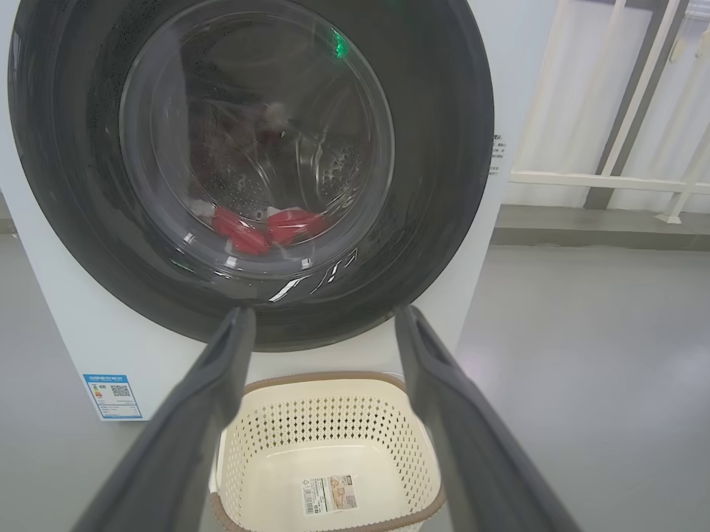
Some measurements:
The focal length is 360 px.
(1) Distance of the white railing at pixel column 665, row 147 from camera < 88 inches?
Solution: yes
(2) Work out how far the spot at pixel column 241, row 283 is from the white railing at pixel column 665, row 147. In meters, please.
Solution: Estimated: 1.679 meters.
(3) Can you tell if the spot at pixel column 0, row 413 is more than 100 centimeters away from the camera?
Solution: no
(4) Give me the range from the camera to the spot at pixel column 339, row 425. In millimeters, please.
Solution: I'd say 588 millimeters.
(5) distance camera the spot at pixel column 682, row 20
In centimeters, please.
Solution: I'd say 115.2 centimeters.
